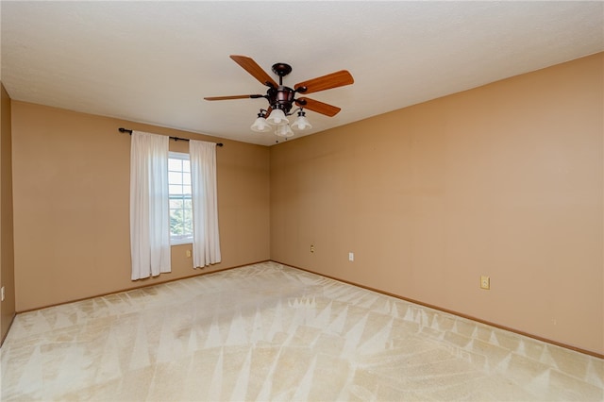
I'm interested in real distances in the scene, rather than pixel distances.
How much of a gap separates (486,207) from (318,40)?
90.1 inches

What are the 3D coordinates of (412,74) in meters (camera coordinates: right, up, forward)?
(1.04, 1.19, 2.48)

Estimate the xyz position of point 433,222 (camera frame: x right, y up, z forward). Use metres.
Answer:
(1.54, -0.25, 3.10)

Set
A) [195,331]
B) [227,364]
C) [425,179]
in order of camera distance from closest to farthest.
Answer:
1. [227,364]
2. [195,331]
3. [425,179]

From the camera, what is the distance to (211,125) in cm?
407

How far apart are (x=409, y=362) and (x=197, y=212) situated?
3.65 metres

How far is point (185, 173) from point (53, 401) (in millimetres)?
3270

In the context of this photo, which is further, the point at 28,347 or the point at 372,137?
the point at 372,137

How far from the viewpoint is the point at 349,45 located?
203 cm

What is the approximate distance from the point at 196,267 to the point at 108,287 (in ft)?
3.96

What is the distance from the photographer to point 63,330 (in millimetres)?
2592

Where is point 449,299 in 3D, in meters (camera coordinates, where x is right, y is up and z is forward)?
(1.64, -1.10, 2.95)

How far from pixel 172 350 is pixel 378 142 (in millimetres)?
3268

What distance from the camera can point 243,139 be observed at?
4906 mm

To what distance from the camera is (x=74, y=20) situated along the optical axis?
1.73 metres

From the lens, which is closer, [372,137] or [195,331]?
[195,331]

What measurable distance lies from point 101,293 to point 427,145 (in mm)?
4590

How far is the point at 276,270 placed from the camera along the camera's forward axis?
4.79 meters

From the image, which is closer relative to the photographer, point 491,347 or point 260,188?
point 491,347

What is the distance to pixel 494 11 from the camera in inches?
66.2

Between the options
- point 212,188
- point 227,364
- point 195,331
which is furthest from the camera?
point 212,188

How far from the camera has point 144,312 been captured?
3.01 metres

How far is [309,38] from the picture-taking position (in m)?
1.92
